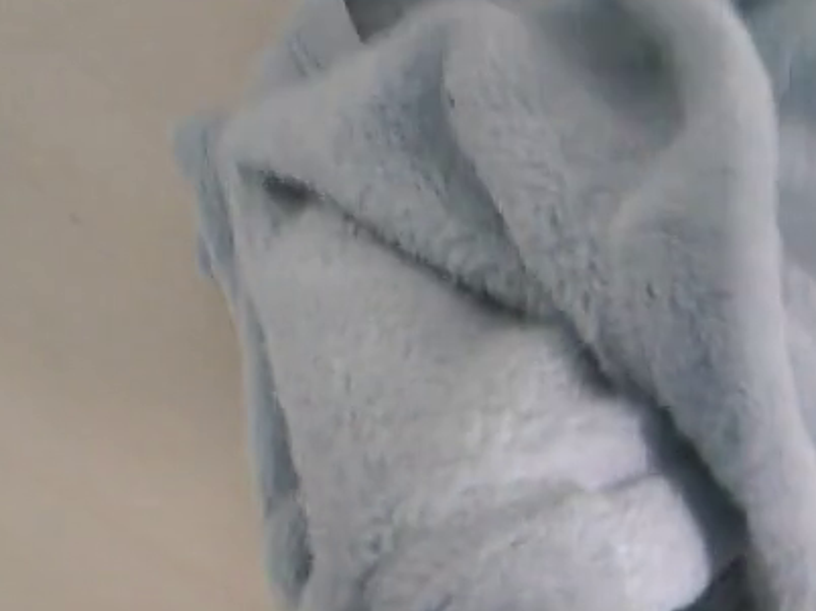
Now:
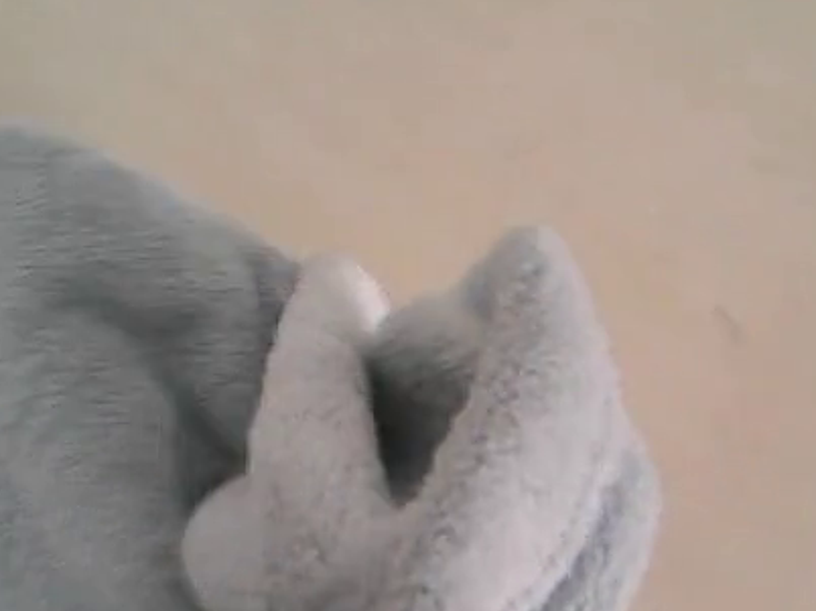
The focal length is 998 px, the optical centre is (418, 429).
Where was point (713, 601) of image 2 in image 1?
out of view
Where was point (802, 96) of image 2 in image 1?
out of view
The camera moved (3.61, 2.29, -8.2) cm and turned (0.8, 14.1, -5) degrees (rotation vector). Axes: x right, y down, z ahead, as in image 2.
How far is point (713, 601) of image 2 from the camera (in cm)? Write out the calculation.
Same point in image 1: out of view, so can't triangulate
Depth by eye ≈ 35.7 cm
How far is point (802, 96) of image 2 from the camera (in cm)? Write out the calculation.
Same point in image 1: out of view, so can't triangulate
Depth by eye ≈ 41.1 cm
